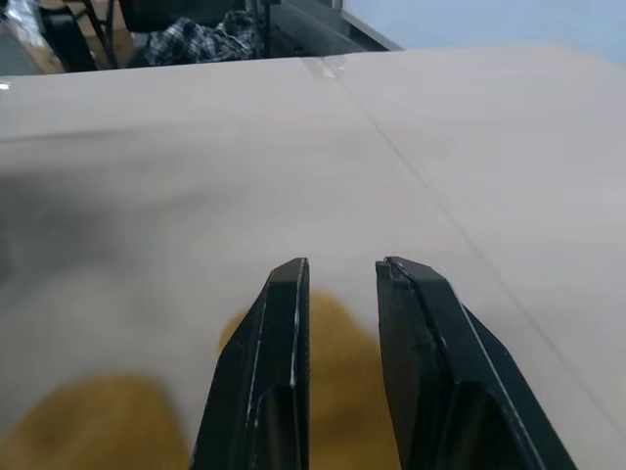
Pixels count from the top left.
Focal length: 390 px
What's the extra depth of the spot at pixel <388, 170> beyond the spot at pixel <294, 281>? I need it in cm. Leave out the unit.

23.8

How far is the spot at pixel <414, 332> from the spot at pixel <388, 170>? I need it in cm. Leave out the unit.

26.4

how far away is the spot at pixel <405, 143> from the camera in this shot
I need it in cm. Leave out the unit.

35.2

Please tell me whether the spot at pixel <589, 378> or the spot at pixel <350, 130> is farther from the camera.

spot at pixel <350, 130>

Camera distance of the spot at pixel <414, 332>? I need it in cm. Leave out the unit.

6.7

From where this photo was taken, how far away is the spot at pixel <404, 262>? I need it in cm. Leave out the unit.

8.6

